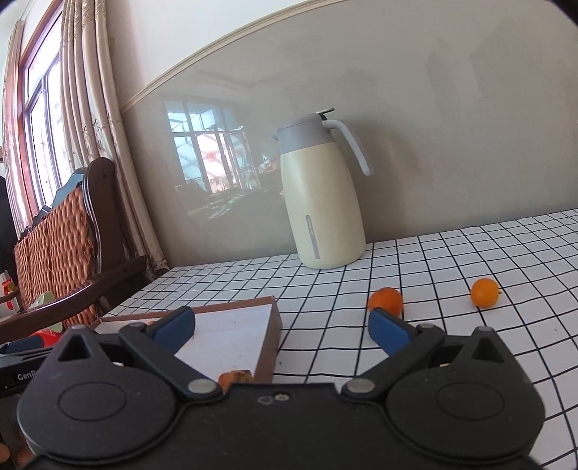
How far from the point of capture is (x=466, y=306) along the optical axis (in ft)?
0.853

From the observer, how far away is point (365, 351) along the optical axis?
25.7 cm

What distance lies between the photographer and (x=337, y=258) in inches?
18.29

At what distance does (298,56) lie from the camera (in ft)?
1.586

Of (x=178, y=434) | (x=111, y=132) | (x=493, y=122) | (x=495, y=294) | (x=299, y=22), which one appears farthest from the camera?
(x=111, y=132)

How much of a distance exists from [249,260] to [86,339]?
1.901ft

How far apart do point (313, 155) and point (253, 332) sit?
29.1 cm

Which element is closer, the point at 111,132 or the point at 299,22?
the point at 299,22

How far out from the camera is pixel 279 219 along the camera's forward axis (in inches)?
24.92

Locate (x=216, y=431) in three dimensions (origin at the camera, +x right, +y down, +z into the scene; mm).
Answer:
(-13, 36, 43)

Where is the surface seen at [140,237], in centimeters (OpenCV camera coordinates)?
(-44.7, -2.8, 76.5)

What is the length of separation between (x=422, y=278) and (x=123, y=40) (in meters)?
1.137

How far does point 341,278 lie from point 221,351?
22.4cm

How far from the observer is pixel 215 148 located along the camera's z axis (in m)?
0.630

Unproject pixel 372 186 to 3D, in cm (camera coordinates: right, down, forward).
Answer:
(18.6, -12.3, 52.9)

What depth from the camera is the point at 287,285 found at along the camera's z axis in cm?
46.7

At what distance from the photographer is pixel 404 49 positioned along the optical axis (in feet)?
1.315

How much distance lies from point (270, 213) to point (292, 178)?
19.3 cm

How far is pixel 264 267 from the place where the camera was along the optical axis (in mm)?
573

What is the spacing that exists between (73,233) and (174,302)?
510 mm

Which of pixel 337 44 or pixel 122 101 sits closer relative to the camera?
pixel 337 44

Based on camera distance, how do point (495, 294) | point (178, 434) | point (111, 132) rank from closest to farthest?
point (178, 434) → point (495, 294) → point (111, 132)

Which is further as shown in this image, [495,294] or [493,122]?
[493,122]
